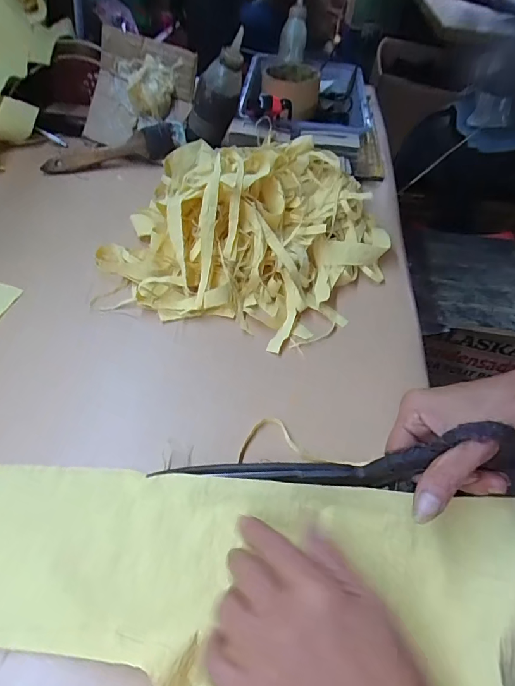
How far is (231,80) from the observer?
18.81 inches

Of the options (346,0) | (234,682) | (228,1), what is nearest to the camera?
(234,682)

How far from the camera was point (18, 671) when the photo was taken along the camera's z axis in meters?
0.21

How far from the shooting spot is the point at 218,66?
1.567ft

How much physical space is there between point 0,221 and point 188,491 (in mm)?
362

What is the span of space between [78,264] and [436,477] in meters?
0.36

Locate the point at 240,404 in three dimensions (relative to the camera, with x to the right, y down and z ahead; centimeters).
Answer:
(-1.5, 5.6, 38.0)

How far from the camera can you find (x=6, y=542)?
250mm

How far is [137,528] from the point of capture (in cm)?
26.4

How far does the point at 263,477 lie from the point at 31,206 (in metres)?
0.41

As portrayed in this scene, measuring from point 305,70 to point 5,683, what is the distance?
0.73 metres

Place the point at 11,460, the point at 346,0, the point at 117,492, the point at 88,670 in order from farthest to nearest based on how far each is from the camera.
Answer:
the point at 346,0
the point at 11,460
the point at 117,492
the point at 88,670

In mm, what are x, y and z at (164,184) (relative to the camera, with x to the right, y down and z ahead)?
(-108, -185, 483)

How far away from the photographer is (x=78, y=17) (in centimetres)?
56.3

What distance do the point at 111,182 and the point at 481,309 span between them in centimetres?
54.3

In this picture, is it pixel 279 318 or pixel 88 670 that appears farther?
pixel 279 318

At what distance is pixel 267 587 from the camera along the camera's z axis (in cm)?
20.2

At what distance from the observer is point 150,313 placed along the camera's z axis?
14.87 inches

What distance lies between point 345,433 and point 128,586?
0.20m

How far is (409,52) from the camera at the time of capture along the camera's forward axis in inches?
61.92

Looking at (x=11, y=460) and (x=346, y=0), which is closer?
(x=11, y=460)

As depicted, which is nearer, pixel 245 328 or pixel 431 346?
pixel 245 328

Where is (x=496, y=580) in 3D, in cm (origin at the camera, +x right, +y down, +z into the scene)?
(13.6, 13.5, 23.6)
